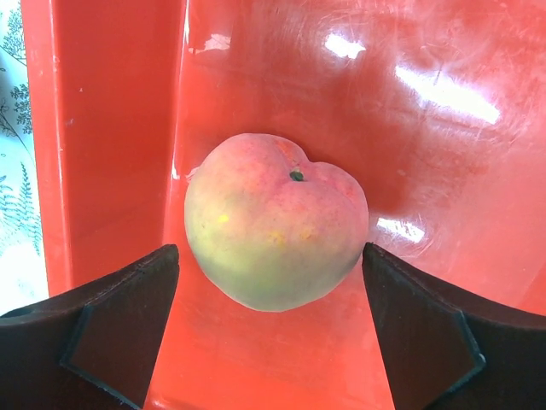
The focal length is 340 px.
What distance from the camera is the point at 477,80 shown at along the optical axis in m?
0.148

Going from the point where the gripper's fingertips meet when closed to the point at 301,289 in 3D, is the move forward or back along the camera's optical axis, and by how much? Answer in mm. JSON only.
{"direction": "back", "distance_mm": 21}

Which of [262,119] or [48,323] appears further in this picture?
[262,119]

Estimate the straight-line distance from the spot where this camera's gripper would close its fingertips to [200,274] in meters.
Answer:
0.095

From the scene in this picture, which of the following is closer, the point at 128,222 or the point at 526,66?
the point at 526,66

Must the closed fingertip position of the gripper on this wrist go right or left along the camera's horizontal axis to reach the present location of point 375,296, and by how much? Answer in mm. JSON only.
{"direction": "right", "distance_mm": 41}

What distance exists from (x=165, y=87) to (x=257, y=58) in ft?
0.165

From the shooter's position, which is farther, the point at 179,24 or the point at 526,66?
the point at 179,24

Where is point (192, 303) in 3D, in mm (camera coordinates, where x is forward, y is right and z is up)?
(238, -58, -67)

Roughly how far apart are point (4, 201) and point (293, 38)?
24.4 cm

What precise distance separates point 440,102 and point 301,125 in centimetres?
6.6

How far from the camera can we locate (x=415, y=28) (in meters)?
0.147

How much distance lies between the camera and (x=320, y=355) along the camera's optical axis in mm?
228

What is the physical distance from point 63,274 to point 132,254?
0.145 ft

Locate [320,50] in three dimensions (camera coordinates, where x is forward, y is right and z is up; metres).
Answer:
(0.159, 0.022, 0.075)

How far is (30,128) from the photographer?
0.724 feet

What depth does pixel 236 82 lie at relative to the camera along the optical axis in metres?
0.174

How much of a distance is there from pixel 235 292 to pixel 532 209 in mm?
148

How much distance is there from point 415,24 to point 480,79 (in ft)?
0.125

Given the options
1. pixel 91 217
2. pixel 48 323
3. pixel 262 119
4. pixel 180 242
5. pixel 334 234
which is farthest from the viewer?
pixel 180 242

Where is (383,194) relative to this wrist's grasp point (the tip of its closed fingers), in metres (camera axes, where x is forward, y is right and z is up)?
(0.028, 0.060, 0.027)

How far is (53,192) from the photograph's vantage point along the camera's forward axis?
0.134 meters

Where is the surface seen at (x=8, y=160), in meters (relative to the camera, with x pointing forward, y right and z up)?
(0.236, -0.189, 0.035)

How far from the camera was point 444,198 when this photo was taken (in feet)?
0.558

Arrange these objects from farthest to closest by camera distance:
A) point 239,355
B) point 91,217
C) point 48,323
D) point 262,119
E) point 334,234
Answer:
1. point 239,355
2. point 262,119
3. point 91,217
4. point 334,234
5. point 48,323

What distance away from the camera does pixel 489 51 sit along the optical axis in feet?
0.469

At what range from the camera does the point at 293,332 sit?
0.743 ft
